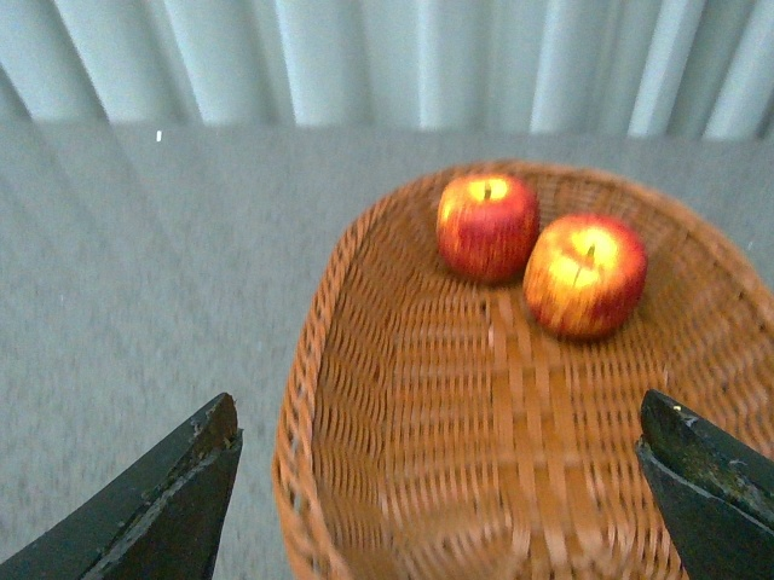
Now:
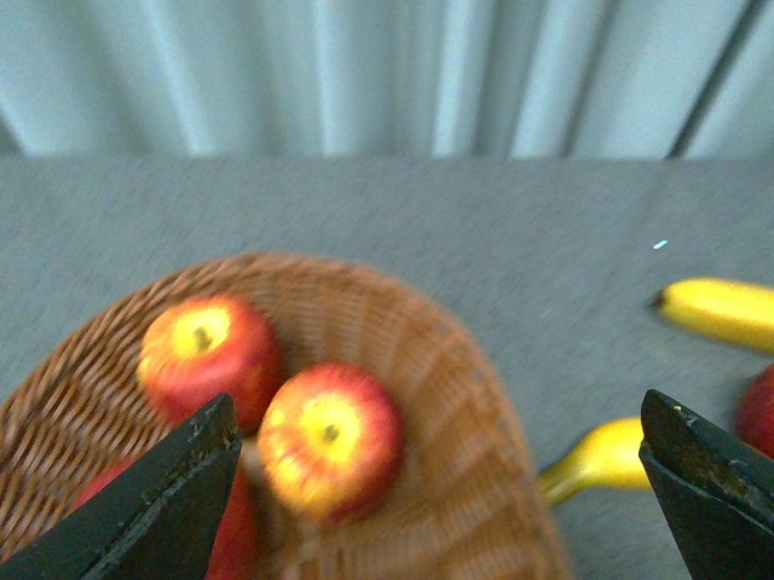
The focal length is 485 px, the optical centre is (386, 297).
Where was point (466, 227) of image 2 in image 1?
[668, 182]
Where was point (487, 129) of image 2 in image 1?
[687, 112]
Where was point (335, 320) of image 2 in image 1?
[573, 211]
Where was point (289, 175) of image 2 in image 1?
[504, 142]
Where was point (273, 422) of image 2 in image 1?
[548, 237]
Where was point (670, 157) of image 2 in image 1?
out of view
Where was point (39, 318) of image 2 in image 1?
[325, 215]
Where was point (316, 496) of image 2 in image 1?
[585, 286]
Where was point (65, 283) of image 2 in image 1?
[340, 196]
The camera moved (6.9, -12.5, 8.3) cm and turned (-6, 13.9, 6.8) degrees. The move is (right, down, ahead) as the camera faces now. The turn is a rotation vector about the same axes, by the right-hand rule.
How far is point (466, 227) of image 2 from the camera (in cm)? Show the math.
In image 1: (668, 182)
Lens distortion: small
Corrected for the turn = (668, 182) rotated by (6, -13.9, -6.8) degrees = (517, 117)
Parallax in y = 117 - 227 = -110 px
Pixels from centre = 117 - 297 = -180 px
Depth = (focal length * move down - pixels from centre * move ahead) / parallax = (485 * (-12.5) - (-180) * 8.3) / (-110) = (-6062.5 - (-1494)) / (-110) = -4568.5 / (-110) = 41.5 cm
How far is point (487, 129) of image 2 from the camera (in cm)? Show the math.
In image 1: (687, 112)
Lens distortion: small
Corrected for the turn = (687, 112) rotated by (6, -13.9, -6.8) degrees = (528, 48)
Parallax in y = 48 - 129 = -81 px
Pixels from centre = 48 - 297 = -249 px
Depth = (focal length * move down - pixels from centre * move ahead) / parallax = (485 * (-12.5) - (-249) * 8.3) / (-81) = (-6062.5 - (-2066.7)) / (-81) = -3995.8 / (-81) = 49.3 cm
